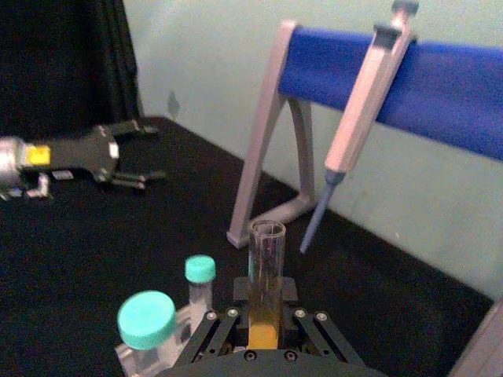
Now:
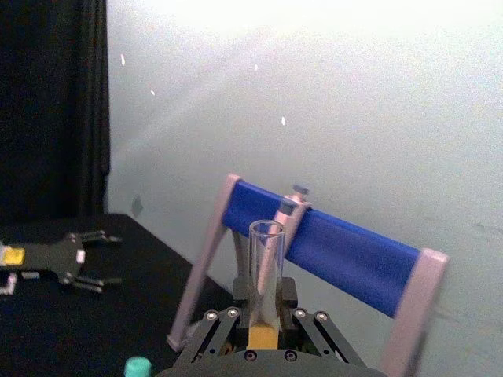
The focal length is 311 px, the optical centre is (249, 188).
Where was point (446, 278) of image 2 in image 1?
out of view
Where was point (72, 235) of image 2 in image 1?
[101, 128]
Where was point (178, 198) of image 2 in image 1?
[217, 85]
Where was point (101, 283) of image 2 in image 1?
[143, 179]
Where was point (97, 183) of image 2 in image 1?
[127, 84]
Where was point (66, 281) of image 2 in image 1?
[102, 178]
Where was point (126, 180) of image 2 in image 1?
[157, 75]
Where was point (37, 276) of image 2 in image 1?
[70, 175]
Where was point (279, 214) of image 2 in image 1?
[372, 52]
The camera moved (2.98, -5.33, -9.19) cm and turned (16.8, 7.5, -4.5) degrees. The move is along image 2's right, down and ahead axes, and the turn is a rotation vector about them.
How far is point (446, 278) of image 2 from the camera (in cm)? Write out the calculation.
Match in image 1: out of view, so can't triangulate
Estimated depth ~ 36.6 cm
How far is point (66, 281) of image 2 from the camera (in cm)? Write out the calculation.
Match in image 1: (102, 178)
Lens distortion: small
Without the rotation = (102, 178) rotated by (-16.8, -7.5, 4.5) degrees = (41, 259)
Shift in x = 41 - 66 = -25 px
Pixels from centre = 41 - 249 = -208 px
Depth = (focal length * move right - pixels from centre * move ahead) / shift = (311 * 2.98 - (-208) * (-9.19)) / (-25) = (926.78 - 1911.52) / (-25) = -984.74 / (-25) = 39.4 cm
